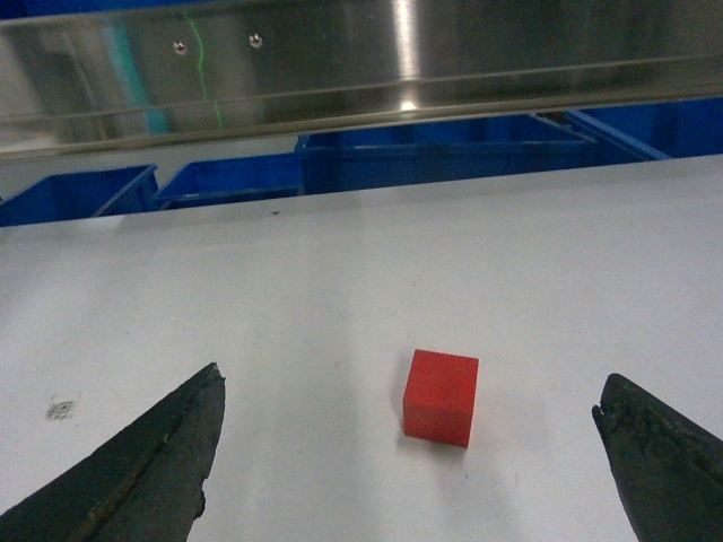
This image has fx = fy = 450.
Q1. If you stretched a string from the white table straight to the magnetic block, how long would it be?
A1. 15cm

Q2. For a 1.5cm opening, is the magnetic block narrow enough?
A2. no

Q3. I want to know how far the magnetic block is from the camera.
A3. 23cm

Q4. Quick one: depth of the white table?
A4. 33cm

